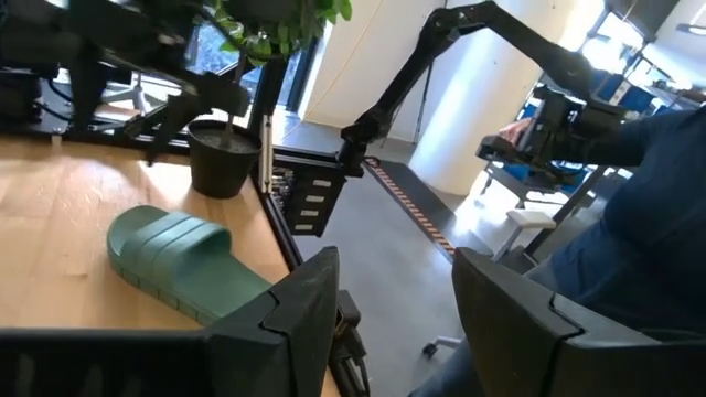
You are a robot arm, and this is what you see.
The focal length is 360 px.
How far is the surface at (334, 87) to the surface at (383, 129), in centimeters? About 250 cm
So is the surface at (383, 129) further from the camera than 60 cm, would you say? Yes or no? Yes
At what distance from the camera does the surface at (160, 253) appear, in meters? About 0.39 m
